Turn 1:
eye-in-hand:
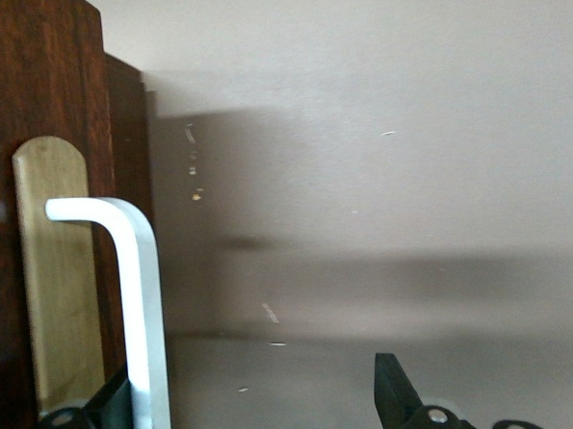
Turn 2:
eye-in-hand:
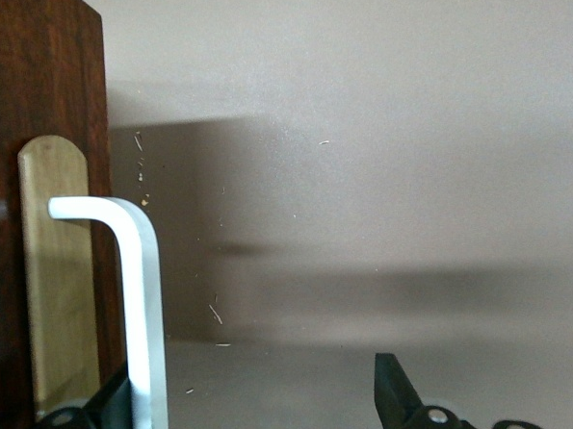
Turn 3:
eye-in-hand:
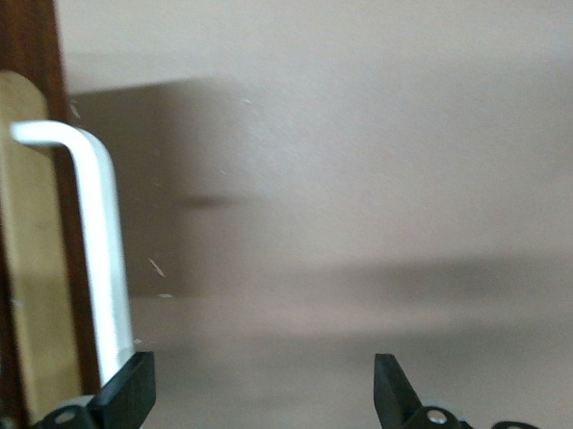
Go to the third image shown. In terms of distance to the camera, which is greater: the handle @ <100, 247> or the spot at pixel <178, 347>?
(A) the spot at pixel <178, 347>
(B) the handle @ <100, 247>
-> (A) the spot at pixel <178, 347>
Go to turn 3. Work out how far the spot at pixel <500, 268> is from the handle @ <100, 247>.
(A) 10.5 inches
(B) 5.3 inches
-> (A) 10.5 inches
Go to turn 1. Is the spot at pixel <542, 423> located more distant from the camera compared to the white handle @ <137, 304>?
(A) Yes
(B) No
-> (A) Yes
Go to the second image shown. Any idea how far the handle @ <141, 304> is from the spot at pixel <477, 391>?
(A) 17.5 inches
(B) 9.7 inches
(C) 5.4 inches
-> (B) 9.7 inches
